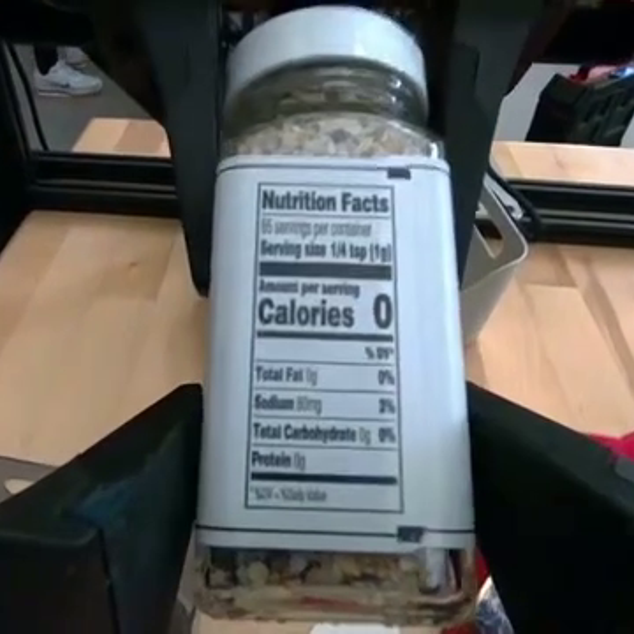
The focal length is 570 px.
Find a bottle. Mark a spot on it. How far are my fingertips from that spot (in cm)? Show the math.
Where the fingertips would meet: pixel (318, 414), depth ≈ 10.9 cm
Bottle: pixel (337, 520), depth ≈ 8.3 cm
Ahead = object depth − fingertip depth = 8.3 − 10.9 = -2.6 cm
Right of the fingertips ≈ 0.0 cm
Down from the fingertips ≈ 1.1 cm
Distance = √(ahead² + right² + down²) = √((-2.6)² + 0.0² + 1.1²) = 2.8 cm
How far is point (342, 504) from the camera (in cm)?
8.3
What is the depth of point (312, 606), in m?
0.083
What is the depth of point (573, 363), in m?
0.405
